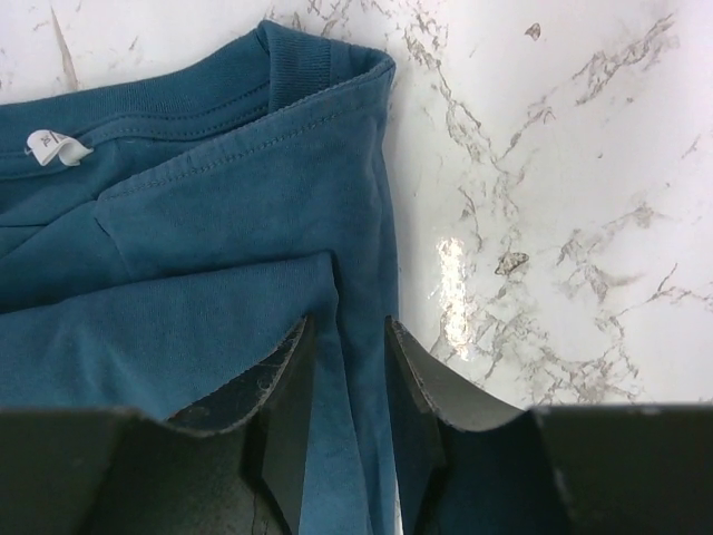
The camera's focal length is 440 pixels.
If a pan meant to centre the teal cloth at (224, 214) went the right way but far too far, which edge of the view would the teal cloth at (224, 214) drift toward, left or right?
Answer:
right
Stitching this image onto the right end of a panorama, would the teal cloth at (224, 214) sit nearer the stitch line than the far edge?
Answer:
yes
